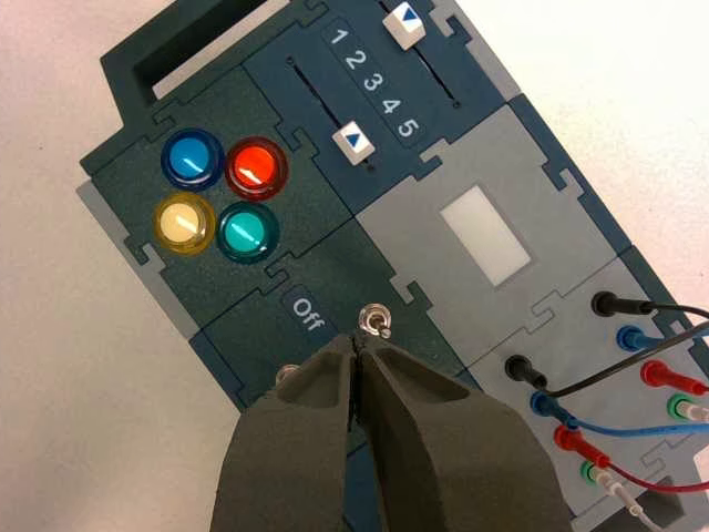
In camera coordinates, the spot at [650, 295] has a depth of 10 inches.
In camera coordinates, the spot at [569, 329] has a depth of 10 inches.
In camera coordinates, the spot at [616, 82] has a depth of 13 inches.
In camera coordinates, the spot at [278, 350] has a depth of 10 inches.
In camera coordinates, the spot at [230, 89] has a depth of 9 inches.
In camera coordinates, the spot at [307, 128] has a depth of 10 inches.
